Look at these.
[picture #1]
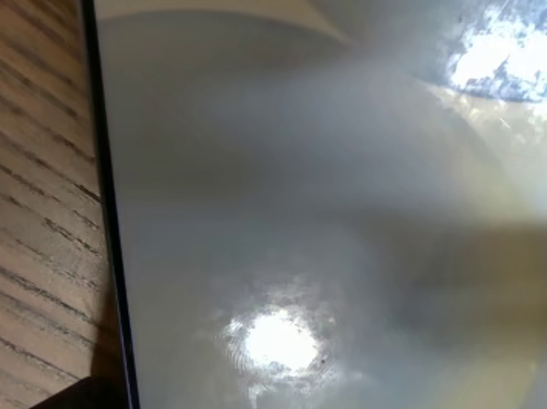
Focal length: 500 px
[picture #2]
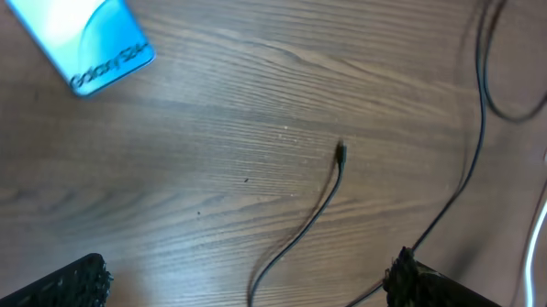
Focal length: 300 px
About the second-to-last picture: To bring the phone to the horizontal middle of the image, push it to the left.
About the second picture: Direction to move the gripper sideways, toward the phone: left.
